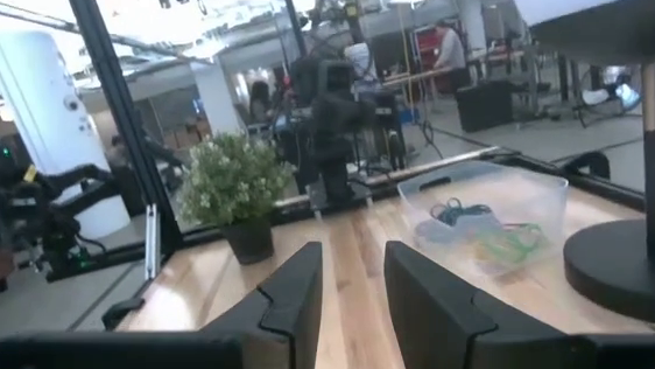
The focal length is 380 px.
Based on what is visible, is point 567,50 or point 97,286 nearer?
point 567,50

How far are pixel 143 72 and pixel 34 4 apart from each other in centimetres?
113.2

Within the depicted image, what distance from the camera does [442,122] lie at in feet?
14.904

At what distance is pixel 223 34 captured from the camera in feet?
14.472

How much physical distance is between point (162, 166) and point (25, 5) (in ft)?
14.048

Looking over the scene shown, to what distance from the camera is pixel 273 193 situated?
572 millimetres

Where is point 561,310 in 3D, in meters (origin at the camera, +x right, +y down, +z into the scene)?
(0.220, 0.118, 0.358)

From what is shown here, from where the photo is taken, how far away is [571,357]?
4.0cm

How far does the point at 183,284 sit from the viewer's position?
614 mm

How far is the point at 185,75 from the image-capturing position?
4.431 metres

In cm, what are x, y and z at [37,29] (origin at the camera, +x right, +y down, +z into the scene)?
(-273.1, -145.5, 350.2)

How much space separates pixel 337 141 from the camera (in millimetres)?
739

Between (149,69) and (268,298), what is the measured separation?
16.175 feet

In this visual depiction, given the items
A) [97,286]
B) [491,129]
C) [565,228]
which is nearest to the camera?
[565,228]

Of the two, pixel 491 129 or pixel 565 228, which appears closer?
pixel 565 228

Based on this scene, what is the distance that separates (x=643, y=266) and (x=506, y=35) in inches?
191.01

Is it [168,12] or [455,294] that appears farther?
[168,12]

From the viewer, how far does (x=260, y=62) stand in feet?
14.892

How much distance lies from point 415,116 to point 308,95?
406.1 centimetres

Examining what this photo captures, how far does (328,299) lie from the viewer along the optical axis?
0.471 meters

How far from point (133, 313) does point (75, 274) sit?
13.03 inches

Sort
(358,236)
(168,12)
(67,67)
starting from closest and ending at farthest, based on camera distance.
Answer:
1. (358,236)
2. (67,67)
3. (168,12)

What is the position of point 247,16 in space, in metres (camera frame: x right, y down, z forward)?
(-0.933, -1.948, 4.420)
